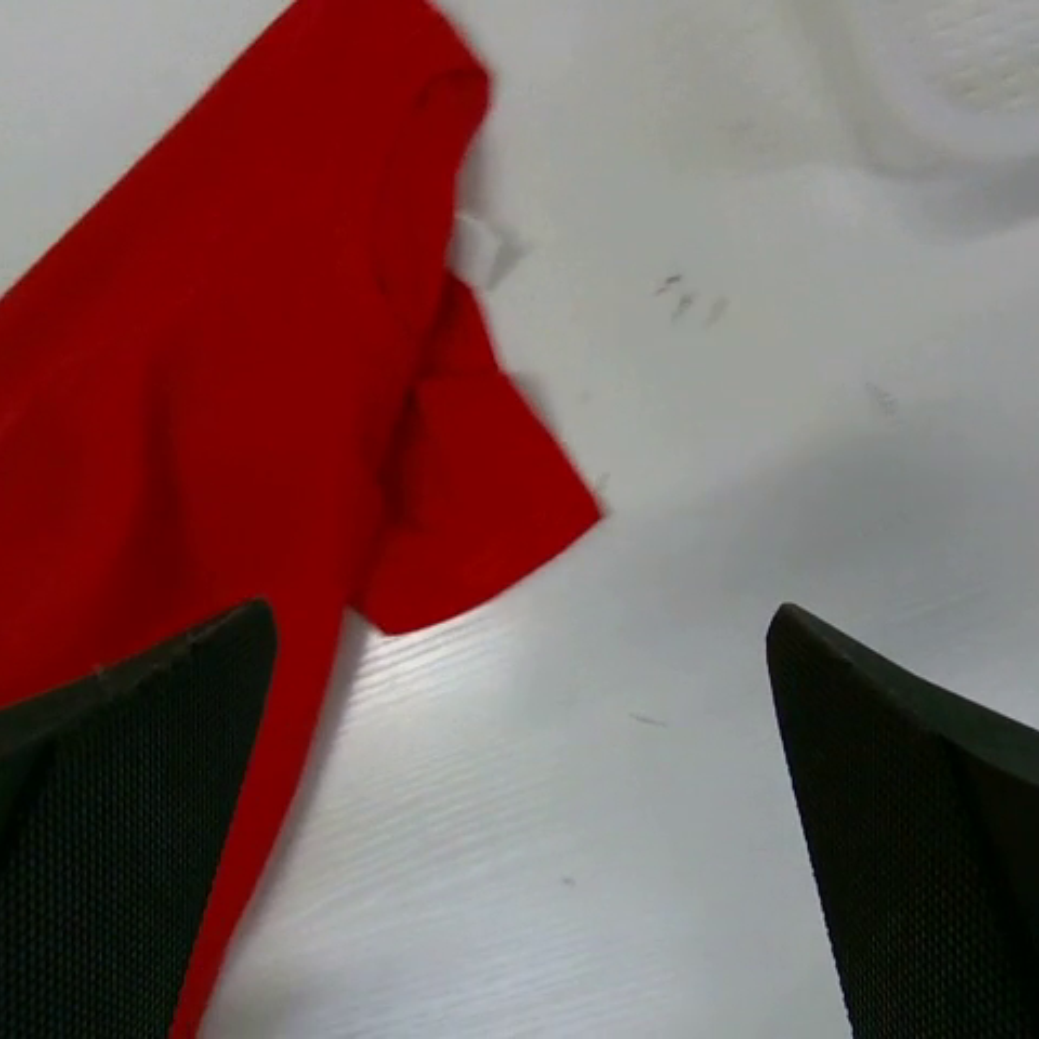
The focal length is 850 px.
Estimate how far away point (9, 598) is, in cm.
34.4
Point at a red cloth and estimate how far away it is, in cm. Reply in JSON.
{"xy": [237, 395], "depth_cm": 34.9}
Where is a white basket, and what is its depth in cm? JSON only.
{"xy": [992, 81], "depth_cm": 34.6}
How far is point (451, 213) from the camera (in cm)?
35.3
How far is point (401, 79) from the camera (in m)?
0.356
